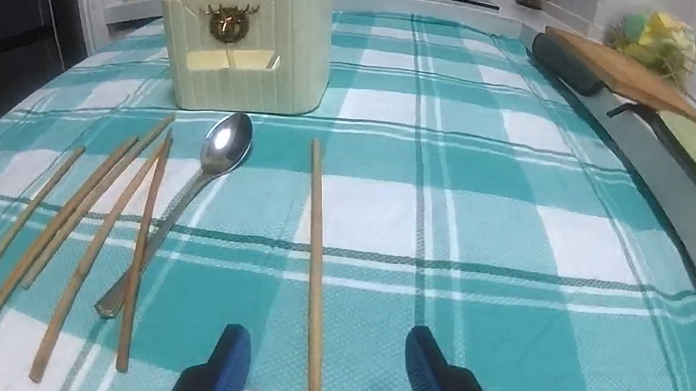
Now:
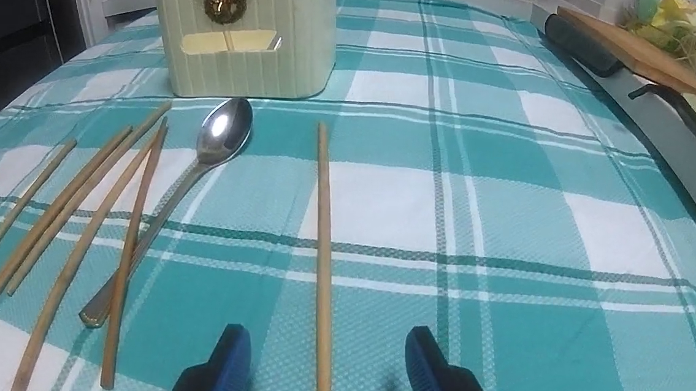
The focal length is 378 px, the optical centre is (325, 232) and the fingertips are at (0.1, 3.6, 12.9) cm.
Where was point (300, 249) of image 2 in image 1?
[295, 252]
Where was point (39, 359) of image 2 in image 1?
[56, 346]
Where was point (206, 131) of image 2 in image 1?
[209, 143]
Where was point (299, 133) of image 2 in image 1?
[295, 148]
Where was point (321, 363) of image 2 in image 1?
[312, 359]
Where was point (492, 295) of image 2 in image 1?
[465, 295]
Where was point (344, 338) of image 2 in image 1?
[333, 332]
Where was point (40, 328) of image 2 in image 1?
[57, 318]
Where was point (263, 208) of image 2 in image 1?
[262, 215]
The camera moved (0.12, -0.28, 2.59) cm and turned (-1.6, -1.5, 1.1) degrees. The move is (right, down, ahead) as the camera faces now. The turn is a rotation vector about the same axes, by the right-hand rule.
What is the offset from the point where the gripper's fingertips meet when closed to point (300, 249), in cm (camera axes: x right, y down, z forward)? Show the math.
Same point in image 1: (295, 252)
Lens distortion: small
Without the rotation = (295, 252) rotated by (1.6, 1.5, -1.1) degrees = (305, 242)
Disparity in y = 242 − 249 = -7 px, too small to triangulate
Depth ≈ 19.8 cm
Right of the camera = (x − centre x) × depth ÷ focal length = (300 − 325) × 19.8 ÷ 378 = -1.3 cm
Down from the camera = (y − centre y) × depth ÷ focal length = (249 − 232) × 19.8 ÷ 378 = 0.9 cm
Offset = (right, down, depth) − fingertips = (-1.3, 0.9, 19.8) − (0.1, 3.6, 12.9) = (-1.4, -2.7, 6.9) cm
Between the fingers? no
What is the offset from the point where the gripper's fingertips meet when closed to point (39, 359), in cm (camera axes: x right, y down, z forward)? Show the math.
Same point in image 1: (56, 346)
Lens distortion: too large to triangulate
Depth ≈ 14.2 cm
Right of the camera ≈ -14.5 cm
Down from the camera ≈ 6.4 cm
Offset = (right, down, depth) − fingertips = (-14.5, 6.4, 14.2) − (0.1, 3.6, 12.9) = (-14.6, 2.8, 1.3) cm
Between the fingers? no
